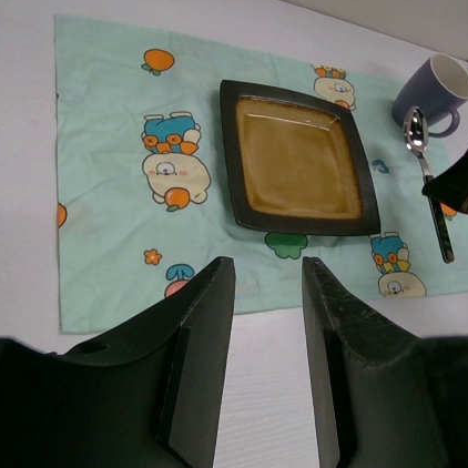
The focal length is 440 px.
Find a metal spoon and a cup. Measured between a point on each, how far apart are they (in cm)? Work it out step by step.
Metal spoon: at (416, 121), depth ≈ 58.6 cm
Cup: at (440, 85), depth ≈ 58.8 cm
Offset in the image plane ≈ 6.0 cm
Depth offset = 58.8 - 58.6 = 0.2 cm
Total distance = √(offset in the image plane² + depth offset²) = √(6.0² + 0.2²) = 6.0 cm
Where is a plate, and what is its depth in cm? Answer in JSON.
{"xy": [295, 155], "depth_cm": 53.9}
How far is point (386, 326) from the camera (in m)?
0.084
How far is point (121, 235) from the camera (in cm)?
40.4
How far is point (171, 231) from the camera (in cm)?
42.7
